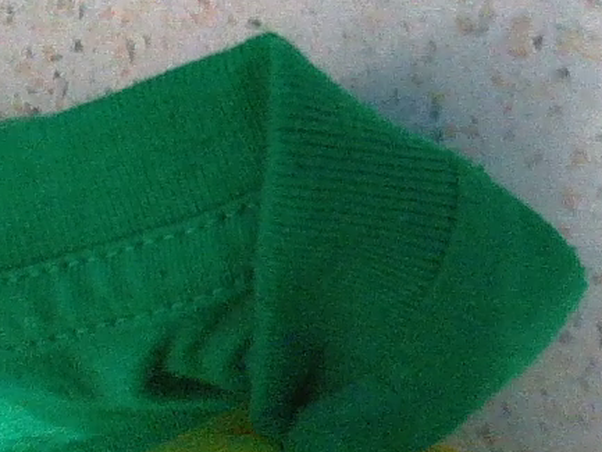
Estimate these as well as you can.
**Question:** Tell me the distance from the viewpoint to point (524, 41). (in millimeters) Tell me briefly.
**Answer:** From the viewpoint of this photo, point (524, 41) is 77 millimeters away.

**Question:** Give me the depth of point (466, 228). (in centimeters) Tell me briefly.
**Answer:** The z-distance from the camera to point (466, 228) is 7.4 centimeters.

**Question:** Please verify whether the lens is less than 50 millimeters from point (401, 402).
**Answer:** no

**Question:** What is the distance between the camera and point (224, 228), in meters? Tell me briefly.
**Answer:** Point (224, 228) appears at a camera distance of 0.087 meters.

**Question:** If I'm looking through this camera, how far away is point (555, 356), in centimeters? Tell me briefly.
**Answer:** Point (555, 356) sits 8.5 centimeters from the camera.

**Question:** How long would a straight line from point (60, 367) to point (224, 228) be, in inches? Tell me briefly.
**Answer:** The Euclidean distance from point (60, 367) to point (224, 228) measures 1.5 inches.

